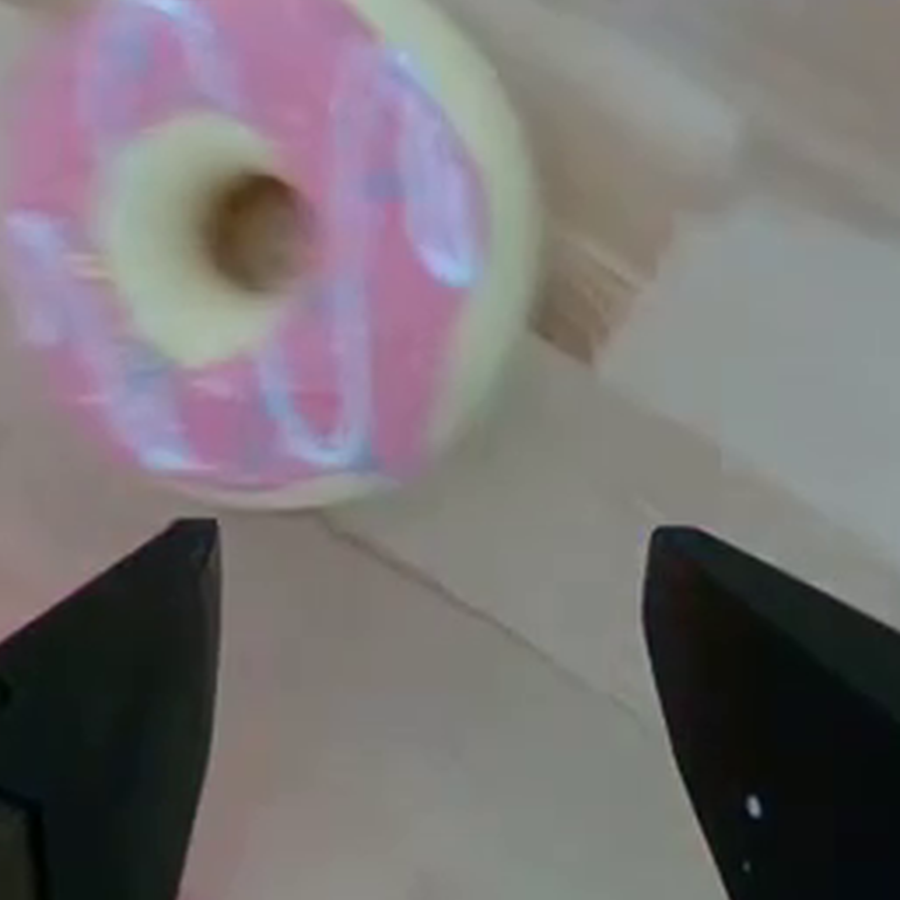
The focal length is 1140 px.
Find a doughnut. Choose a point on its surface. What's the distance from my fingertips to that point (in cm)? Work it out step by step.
Where the fingertips would meet: at (441, 571), depth ≈ 10.9 cm
Doughnut: at (271, 194), depth ≈ 16.7 cm
Ahead = object depth - fingertip depth = 16.7 - 10.9 = 5.8 cm
Right of the fingertips ≈ -1.9 cm
Down from the fingertips ≈ -4.5 cm
Straight-line distance = √(ahead² + right² + down²) = √(5.8² + (-1.9)² + (-4.5)²) = 7.6 cm
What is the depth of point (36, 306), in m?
0.165
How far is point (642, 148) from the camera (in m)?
0.173
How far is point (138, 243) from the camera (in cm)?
16.4
